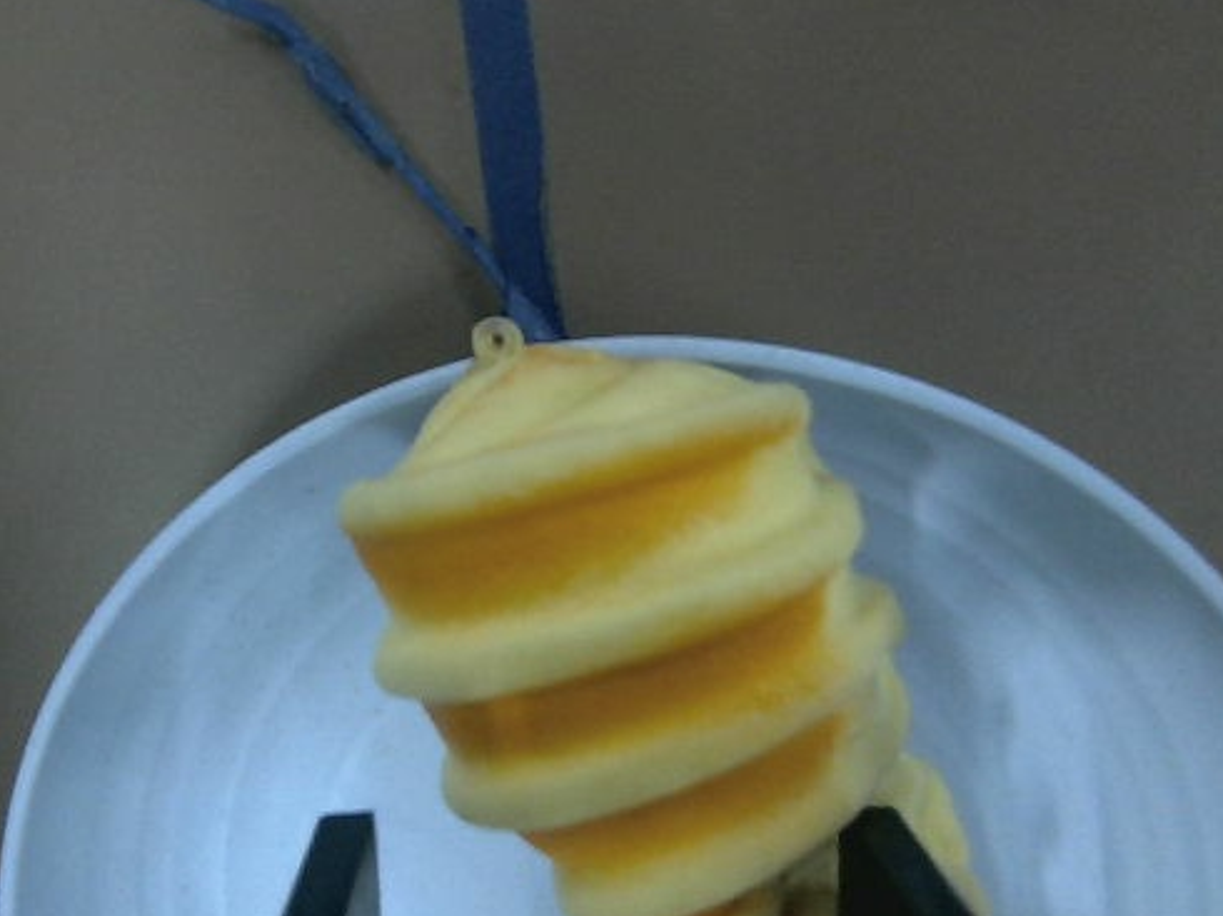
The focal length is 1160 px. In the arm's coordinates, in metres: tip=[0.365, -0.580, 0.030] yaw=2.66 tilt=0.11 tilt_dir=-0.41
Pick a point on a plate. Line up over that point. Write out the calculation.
Plate: at (1109, 712)
Spot straight below the gripper: (604, 867)
Error right in the image ≈ 0.074 m
Error up in the image ≈ 0.015 m
Image right, in the arm's axes = (cos(yaw), sin(yaw)) = (cos(2.66), sin(2.66)) = (-0.886, 0.463)
Image up, in the arm's axes = (-sin(yaw), cos(yaw)) = (-0.463, -0.886)
Move = error right × image right + error up × image up = 0.074 × (-0.886, 0.463) + 0.015 × (-0.463, -0.886) = (-0.073, 0.021) m
New position = tip + move = (0.365, -0.580) + (-0.073, 0.021) = (0.292, -0.559) m
Length of the move = √((-0.073)² + 0.021²) = 0.076 m
Already lined up (within 0.02 m)? 0.076 ≥ 0.02, so no
